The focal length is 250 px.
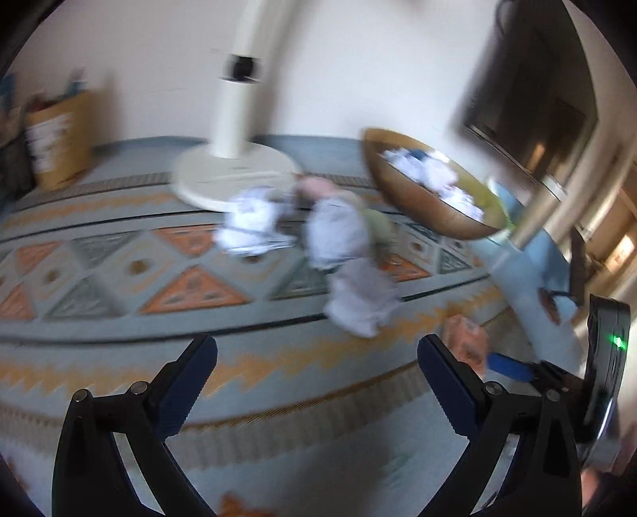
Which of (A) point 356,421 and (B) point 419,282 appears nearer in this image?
(A) point 356,421

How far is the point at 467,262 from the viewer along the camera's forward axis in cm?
31.6

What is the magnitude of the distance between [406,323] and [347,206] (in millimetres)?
117

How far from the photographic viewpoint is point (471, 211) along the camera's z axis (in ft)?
0.97

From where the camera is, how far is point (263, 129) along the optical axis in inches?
13.45

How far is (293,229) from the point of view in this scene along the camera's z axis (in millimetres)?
244

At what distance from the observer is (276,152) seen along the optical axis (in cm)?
31.7

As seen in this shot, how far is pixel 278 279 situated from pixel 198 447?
14.1 centimetres

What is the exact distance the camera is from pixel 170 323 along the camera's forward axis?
0.14 m

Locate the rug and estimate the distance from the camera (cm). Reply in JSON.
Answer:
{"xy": [119, 286], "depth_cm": 14.4}

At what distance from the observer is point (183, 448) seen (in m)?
0.09

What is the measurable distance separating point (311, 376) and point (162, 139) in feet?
1.21

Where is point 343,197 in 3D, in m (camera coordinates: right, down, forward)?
(0.026, -0.063, 0.249)

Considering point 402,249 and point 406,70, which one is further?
point 406,70

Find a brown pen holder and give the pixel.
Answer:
[56, 147]

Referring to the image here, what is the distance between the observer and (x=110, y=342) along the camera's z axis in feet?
0.38

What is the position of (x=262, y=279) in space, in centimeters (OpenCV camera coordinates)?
(-4.5, 1.7, 19.3)

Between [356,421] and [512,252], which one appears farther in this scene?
[512,252]

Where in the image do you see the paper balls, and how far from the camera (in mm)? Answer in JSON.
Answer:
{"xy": [358, 299], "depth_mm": 162}
